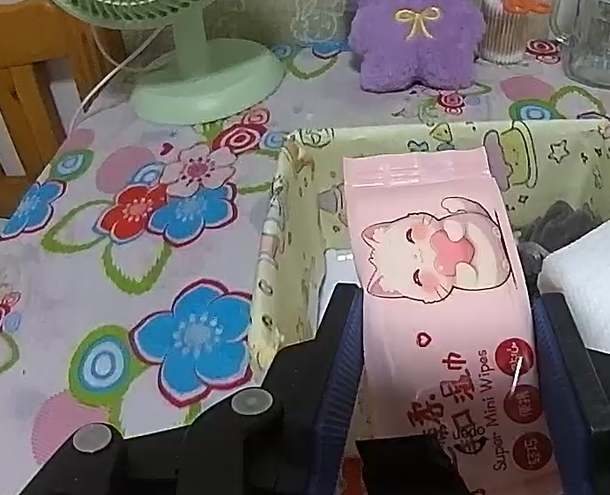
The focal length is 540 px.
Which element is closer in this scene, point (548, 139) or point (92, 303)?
point (548, 139)

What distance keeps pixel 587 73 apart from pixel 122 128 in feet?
1.618

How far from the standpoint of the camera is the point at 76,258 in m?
0.400

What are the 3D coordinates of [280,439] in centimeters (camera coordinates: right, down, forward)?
(-0.5, 2.9, 8.0)

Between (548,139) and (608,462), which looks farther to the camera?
(548,139)

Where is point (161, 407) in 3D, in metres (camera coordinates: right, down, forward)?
(-0.087, 0.093, 0.301)

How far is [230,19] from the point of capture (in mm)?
632

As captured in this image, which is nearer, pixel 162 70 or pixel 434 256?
pixel 434 256

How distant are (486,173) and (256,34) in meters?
0.578

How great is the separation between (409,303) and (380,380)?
0.062 ft

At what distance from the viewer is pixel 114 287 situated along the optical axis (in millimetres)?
374

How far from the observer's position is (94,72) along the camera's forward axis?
25.62 inches

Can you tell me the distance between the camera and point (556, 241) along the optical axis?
27.6cm

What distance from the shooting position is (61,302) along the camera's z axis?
1.205 ft

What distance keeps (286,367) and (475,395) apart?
0.041 m

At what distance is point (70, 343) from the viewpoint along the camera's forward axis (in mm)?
340

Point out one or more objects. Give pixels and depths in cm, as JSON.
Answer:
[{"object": "yellow fabric basket", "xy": [291, 217], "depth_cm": 27.7}]

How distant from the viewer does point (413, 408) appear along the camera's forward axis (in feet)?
0.355
